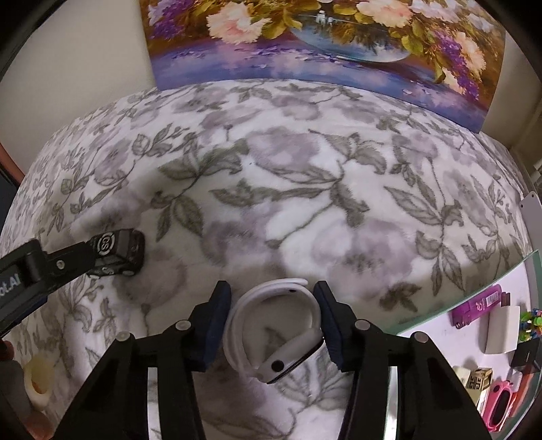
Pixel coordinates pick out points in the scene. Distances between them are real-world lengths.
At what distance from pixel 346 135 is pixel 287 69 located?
0.150 meters

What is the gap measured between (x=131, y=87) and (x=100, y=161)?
23.0 centimetres

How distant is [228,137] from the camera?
182 millimetres

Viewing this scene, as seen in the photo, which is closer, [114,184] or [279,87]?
[114,184]

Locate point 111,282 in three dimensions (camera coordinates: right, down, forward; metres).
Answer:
(-0.127, 0.040, 0.129)

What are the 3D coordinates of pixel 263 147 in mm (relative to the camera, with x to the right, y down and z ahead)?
(-5, -72, 165)

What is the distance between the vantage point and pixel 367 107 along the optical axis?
0.667ft

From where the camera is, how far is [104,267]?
11.9 centimetres

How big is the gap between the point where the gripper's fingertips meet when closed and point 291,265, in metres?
0.020

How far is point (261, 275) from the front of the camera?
0.128 meters

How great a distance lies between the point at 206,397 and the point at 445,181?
279mm

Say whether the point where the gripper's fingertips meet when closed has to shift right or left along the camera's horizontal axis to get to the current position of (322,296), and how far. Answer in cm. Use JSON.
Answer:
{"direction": "right", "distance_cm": 2.6}

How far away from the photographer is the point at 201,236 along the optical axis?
14.1cm

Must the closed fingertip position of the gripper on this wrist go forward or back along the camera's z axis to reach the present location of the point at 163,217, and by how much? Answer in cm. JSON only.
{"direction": "forward", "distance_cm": 2.0}

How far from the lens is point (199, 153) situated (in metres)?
0.164

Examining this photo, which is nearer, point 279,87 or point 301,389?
point 301,389

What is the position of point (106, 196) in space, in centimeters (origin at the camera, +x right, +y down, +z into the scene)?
(-17.0, -3.8, 16.5)

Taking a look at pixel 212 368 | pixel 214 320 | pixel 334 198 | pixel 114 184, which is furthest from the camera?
pixel 114 184

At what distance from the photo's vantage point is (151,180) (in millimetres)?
156

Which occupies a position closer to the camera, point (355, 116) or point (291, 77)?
point (355, 116)

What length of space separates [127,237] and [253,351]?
0.375 feet

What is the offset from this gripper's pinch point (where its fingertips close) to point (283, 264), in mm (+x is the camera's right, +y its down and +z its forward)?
(7, -16, 1)

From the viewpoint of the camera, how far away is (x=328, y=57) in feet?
0.652

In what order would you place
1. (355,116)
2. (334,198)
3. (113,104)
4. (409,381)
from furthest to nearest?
(113,104), (355,116), (334,198), (409,381)

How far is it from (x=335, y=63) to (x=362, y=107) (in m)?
0.081

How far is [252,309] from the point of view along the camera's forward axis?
0.394ft

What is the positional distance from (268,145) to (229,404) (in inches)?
7.64
